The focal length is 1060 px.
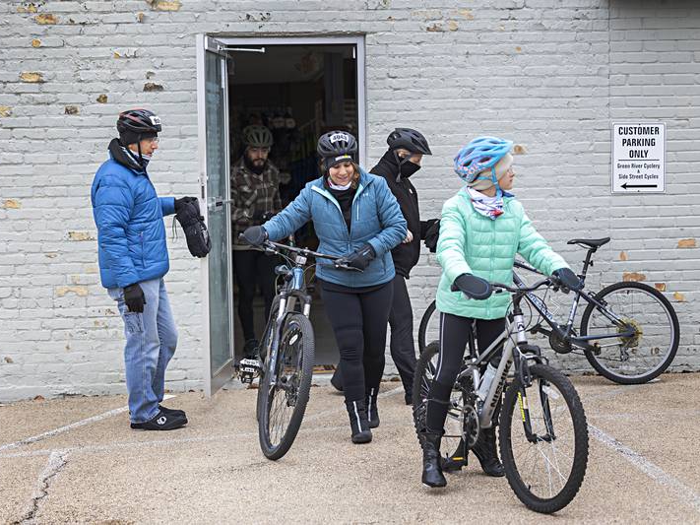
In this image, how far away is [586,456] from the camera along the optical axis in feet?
15.3

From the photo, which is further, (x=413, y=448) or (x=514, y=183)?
(x=514, y=183)

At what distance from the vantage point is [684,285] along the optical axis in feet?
27.6

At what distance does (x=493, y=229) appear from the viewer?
525cm

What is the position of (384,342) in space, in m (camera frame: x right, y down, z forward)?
(0.21, 0.49, 6.53)

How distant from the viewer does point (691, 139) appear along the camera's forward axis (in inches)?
330

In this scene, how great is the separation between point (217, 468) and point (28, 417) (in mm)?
2266

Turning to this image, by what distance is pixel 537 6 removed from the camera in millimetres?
8209

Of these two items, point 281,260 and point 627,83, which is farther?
point 281,260

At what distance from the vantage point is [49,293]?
8.15m

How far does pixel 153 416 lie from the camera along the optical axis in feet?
22.9

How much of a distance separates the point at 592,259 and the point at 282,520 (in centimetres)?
426

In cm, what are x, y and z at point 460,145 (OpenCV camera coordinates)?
(86, -91, 826)

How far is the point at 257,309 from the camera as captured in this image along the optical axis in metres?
12.5

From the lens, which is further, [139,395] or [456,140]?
[456,140]

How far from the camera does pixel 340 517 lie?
504cm

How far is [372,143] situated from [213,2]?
1611 millimetres

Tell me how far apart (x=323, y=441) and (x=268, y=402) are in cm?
51

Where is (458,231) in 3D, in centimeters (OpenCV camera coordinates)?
(53, -15, 518)

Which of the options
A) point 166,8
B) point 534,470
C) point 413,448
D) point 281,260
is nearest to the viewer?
point 534,470

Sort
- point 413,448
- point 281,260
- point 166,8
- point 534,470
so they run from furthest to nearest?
point 281,260
point 166,8
point 413,448
point 534,470

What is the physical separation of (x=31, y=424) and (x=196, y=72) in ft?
9.03

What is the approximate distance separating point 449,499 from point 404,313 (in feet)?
7.35
